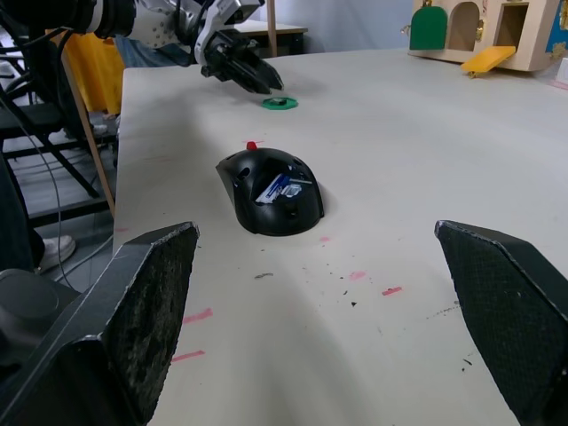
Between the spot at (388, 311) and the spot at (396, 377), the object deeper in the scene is the spot at (388, 311).
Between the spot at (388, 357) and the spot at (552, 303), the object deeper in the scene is the spot at (388, 357).
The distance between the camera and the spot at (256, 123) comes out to 15.7in.
